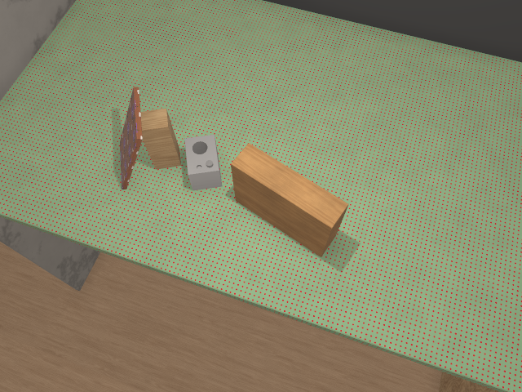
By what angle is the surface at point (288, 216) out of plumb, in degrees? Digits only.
0
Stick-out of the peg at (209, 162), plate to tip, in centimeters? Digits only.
0.7
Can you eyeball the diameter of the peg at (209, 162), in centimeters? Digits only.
1.4
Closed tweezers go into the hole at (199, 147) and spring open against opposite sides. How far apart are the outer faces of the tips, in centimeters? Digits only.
3.3
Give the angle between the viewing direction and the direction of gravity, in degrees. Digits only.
26
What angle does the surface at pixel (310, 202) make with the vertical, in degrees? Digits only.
90
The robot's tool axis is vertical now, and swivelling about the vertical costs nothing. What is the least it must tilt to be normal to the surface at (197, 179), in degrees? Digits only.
90
